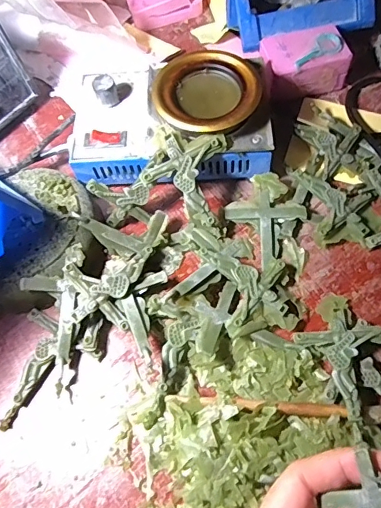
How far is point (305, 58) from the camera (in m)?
0.38
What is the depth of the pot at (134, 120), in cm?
35.4
